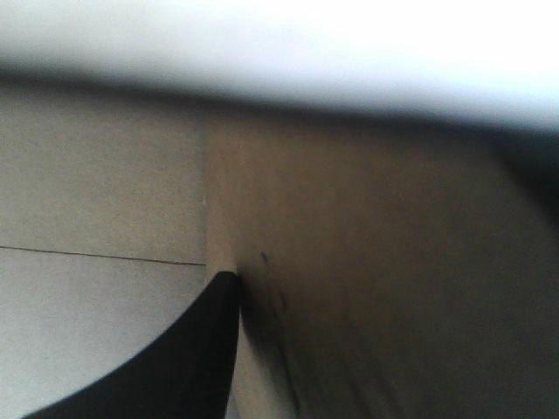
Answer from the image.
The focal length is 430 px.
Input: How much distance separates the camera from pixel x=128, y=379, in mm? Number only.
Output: 69
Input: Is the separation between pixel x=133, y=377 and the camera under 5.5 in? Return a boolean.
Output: True
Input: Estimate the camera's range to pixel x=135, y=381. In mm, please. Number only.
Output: 68
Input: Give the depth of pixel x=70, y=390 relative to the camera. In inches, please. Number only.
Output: 9.8
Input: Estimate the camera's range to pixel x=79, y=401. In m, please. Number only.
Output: 0.061
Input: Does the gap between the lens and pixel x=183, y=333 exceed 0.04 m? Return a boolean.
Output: True
